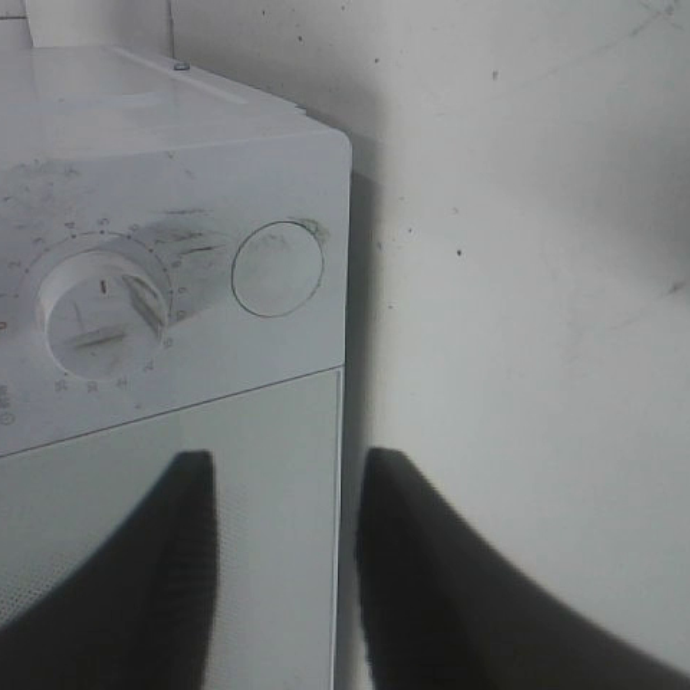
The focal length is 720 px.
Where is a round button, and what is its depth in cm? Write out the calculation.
Pixel: (278, 266)
Endpoints: (278, 223), (278, 315)
Span in the image = 315 - 223 = 92 px
Real span ≈ 3.4 cm
Depth = focal length × real span / span in the image = 720 × 3.4 / 92 = 26.6 cm
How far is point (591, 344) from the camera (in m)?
0.19
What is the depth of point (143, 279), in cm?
21.4
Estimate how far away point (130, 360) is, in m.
0.22
